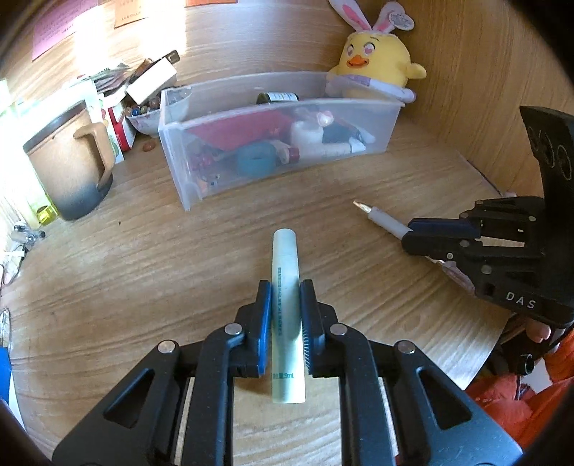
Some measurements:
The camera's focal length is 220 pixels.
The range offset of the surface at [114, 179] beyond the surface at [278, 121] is 0.048m.
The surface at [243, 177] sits 0.189m from the camera.
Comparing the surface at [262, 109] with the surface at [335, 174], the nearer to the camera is the surface at [262, 109].
